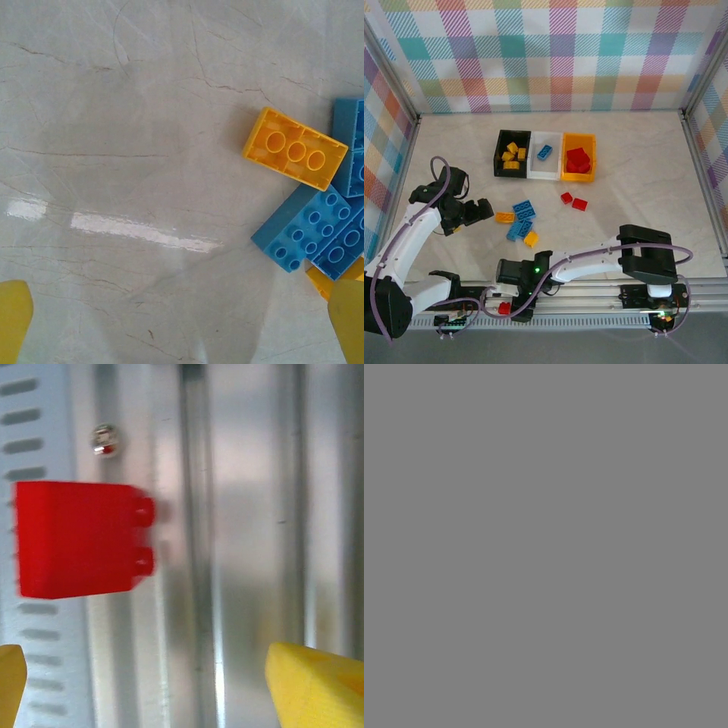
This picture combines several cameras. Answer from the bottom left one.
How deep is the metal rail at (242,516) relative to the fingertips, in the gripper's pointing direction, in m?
0.025 meters.

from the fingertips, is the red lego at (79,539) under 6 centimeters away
Yes.

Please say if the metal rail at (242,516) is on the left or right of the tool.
Right.

